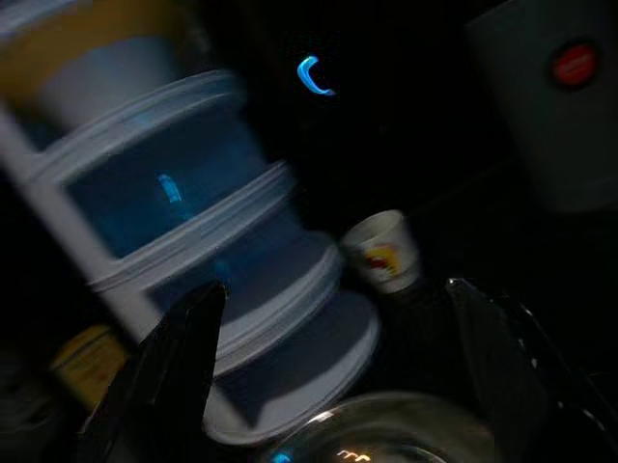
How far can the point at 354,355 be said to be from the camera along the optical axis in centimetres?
40.8

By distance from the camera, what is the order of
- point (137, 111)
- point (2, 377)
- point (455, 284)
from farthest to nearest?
point (2, 377)
point (137, 111)
point (455, 284)

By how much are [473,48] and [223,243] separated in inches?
14.34

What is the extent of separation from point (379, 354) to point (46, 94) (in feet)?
1.33

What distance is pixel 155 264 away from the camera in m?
0.34

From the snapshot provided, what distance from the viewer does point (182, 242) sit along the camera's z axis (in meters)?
0.34

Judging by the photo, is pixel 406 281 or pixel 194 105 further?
pixel 406 281

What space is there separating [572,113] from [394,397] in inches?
13.50

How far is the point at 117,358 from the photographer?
504 mm

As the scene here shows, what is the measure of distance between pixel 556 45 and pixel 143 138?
15.56 inches

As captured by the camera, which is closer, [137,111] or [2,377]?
[137,111]

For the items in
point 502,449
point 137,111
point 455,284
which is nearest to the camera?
point 502,449

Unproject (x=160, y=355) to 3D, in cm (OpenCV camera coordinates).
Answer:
(-2.9, 2.5, 7.5)

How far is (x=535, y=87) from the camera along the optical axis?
16.01 inches

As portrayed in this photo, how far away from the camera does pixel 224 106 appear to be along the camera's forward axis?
367 mm

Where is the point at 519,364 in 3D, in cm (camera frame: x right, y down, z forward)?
(4.0, 2.6, 7.5)

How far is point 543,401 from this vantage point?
0.07 meters

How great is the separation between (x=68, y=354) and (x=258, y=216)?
33.1cm

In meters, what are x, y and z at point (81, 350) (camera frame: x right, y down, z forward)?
(-0.286, 0.153, 0.484)

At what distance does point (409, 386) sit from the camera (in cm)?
35.9

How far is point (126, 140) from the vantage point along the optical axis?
314mm

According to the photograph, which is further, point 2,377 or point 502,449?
point 2,377

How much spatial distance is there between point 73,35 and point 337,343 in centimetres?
38.2
